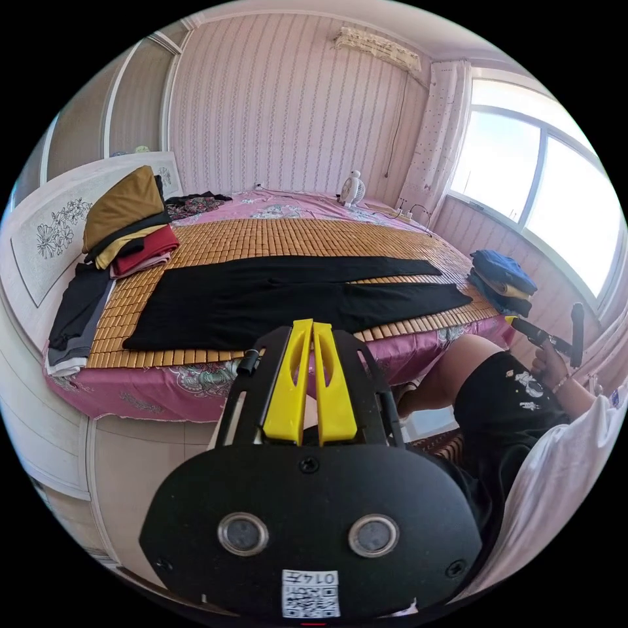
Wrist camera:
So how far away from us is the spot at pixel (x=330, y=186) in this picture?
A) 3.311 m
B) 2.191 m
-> B
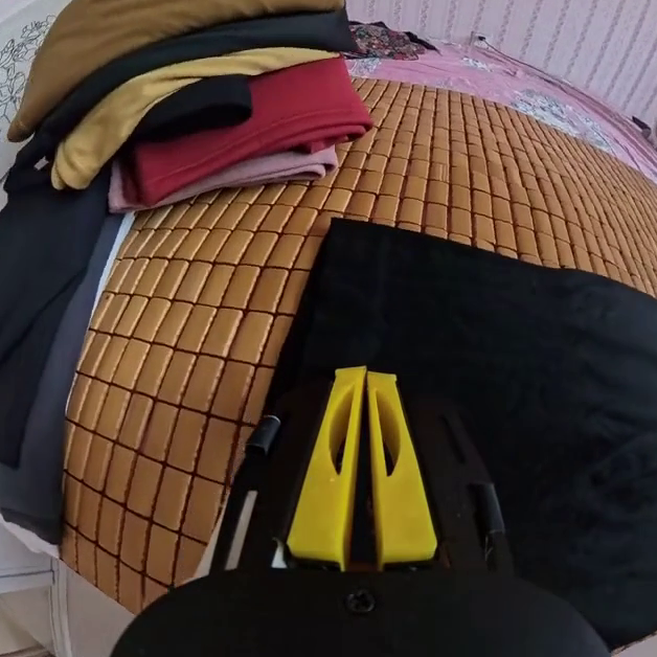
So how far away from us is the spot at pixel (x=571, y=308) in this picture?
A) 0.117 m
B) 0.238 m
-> B
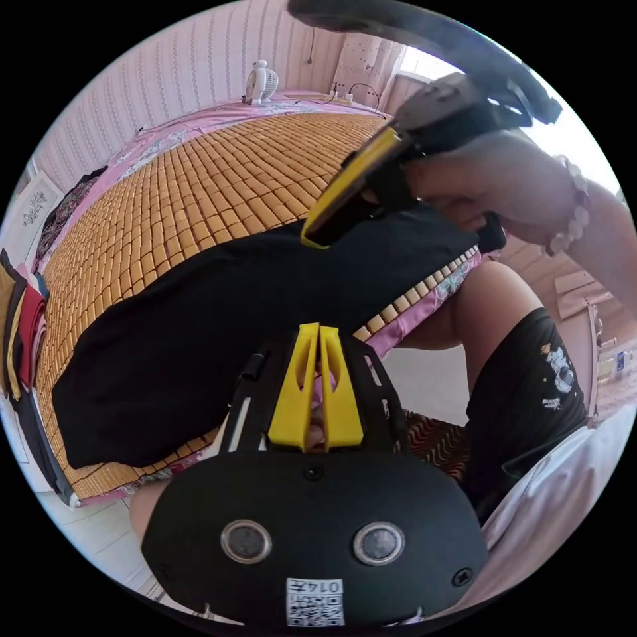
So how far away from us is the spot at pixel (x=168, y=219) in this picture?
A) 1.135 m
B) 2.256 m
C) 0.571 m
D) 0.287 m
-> D
